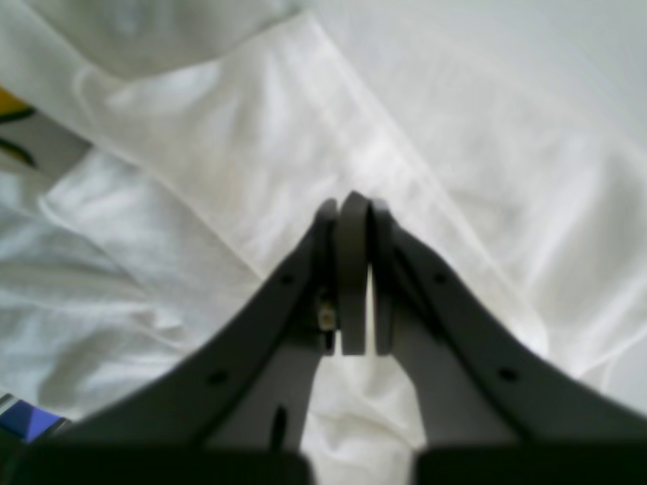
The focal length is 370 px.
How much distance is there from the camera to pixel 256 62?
5.95 inches

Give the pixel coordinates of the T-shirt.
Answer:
(201, 169)

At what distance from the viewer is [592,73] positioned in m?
0.143

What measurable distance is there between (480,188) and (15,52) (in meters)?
0.195

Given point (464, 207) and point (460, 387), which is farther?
point (464, 207)

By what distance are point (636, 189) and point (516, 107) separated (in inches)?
2.63

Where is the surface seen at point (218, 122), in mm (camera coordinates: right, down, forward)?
(-41, -49, 155)

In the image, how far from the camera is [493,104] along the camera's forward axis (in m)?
0.150

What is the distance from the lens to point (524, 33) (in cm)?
14.1

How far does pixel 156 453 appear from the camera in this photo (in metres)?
0.041

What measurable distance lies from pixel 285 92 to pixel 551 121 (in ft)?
0.372

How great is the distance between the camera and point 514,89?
0.148 metres

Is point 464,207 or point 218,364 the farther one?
point 464,207

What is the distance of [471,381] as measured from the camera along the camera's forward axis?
2.21 inches

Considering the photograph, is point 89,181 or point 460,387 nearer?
point 460,387

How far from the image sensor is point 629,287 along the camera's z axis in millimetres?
155

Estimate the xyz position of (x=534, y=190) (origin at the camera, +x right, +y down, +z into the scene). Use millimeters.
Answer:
(94, -23, 155)

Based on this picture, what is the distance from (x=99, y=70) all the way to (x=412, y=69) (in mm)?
124
